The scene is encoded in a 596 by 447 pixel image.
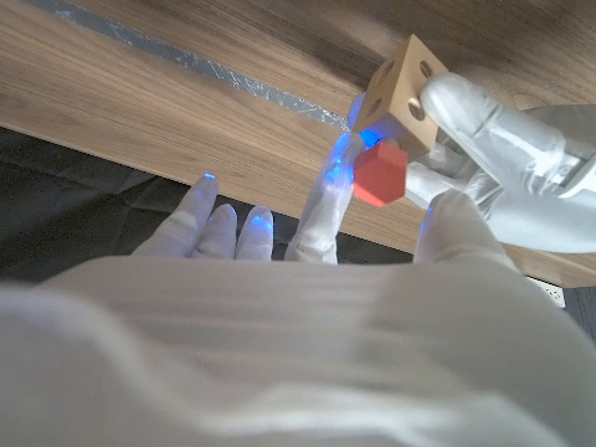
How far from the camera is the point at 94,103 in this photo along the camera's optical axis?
324mm

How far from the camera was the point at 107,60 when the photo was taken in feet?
0.88

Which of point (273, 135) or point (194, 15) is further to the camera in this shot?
point (273, 135)

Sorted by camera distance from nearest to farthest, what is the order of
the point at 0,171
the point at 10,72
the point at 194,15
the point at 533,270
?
the point at 194,15
the point at 10,72
the point at 0,171
the point at 533,270

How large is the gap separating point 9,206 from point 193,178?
0.892 feet

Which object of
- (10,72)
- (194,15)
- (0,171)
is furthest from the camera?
(0,171)

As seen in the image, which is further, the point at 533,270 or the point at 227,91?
the point at 533,270

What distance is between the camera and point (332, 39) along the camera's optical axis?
24.1 centimetres

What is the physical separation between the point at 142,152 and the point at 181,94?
0.519 ft

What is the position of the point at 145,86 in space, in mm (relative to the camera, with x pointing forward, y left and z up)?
(294, 171, 142)

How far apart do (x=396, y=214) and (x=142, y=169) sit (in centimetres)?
45.5

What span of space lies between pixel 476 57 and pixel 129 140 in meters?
0.42

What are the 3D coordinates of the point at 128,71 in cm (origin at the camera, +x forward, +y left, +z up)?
(27.9, 18.2, 15.0)

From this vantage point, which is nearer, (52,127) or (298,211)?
(52,127)

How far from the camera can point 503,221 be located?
18.6 cm

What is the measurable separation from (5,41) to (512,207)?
1.508ft

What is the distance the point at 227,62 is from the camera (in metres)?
0.27

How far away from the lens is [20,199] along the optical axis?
374 mm

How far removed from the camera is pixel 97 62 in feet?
0.89

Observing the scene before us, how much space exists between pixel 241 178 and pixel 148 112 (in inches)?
6.42

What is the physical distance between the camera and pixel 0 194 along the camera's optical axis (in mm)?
363

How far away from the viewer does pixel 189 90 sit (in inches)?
11.65

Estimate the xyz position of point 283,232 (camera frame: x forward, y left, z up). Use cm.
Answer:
(55.7, 3.2, -1.8)
